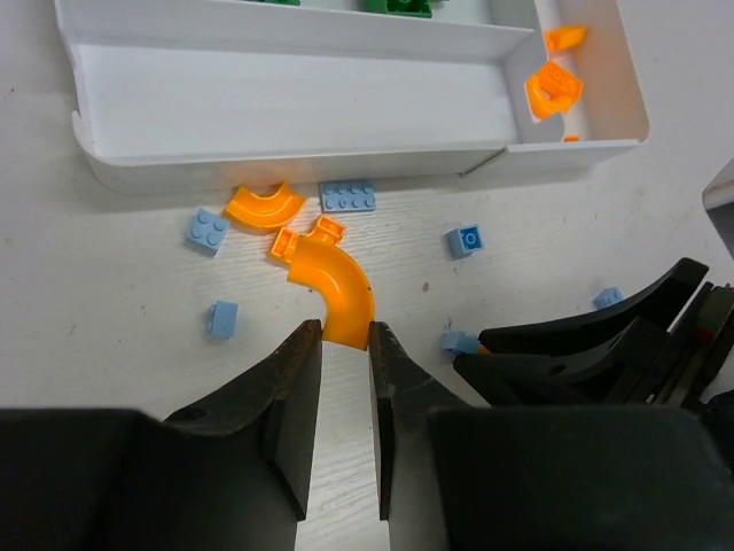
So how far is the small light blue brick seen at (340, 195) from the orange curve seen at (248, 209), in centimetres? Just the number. 5.2
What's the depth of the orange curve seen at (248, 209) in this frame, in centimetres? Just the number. 22.7
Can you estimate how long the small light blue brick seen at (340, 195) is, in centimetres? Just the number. 3.1
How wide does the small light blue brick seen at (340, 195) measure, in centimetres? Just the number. 1.7
